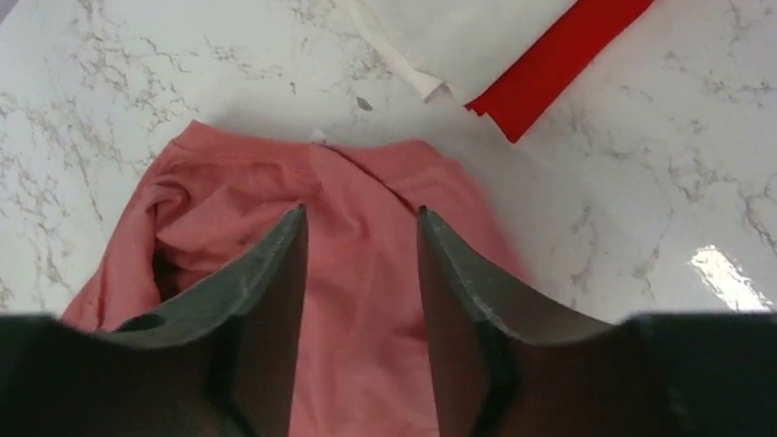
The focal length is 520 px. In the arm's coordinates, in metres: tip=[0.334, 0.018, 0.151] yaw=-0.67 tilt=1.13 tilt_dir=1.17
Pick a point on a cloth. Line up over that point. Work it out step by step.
Cloth: pixel (217, 188)
Where the gripper would land: (484, 233)
Gap right in the image ~ -0.161 m
Gap up in the image ~ 0.031 m
Image right, in the arm's axes = (cos(yaw), sin(yaw)) = (cos(-0.67), sin(-0.67)) = (0.784, -0.621)
Image up, in the arm's axes = (-sin(yaw), cos(yaw)) = (0.621, 0.784)
Move = gap right * image right + gap up * image up = -0.161 * (0.784, -0.621) + 0.031 * (0.621, 0.784) = (-0.107, 0.124) m
New position = tip + move = (0.334, 0.018) + (-0.107, 0.124) = (0.227, 0.142) m
Distance to move = sqrt((-0.107)**2 + 0.124**2) = 0.164 m
Lined up before moving (within 0.02 m)? 0.164 >= 0.02, so no
